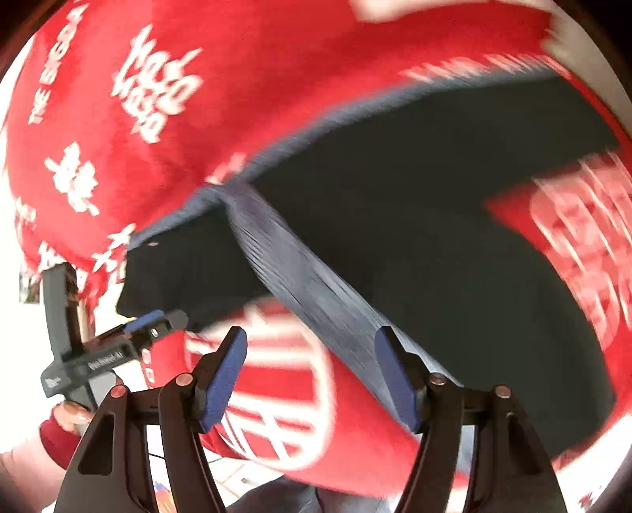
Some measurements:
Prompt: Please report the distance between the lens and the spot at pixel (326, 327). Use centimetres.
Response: 16.9 cm

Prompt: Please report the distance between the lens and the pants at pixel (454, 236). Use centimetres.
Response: 15.5 cm

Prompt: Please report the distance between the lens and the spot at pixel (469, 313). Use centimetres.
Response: 14.1 cm

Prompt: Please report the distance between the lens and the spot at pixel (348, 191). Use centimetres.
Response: 20.3 cm

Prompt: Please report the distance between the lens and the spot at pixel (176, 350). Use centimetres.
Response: 34.1 cm

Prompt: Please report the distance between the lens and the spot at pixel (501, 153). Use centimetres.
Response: 13.4 cm

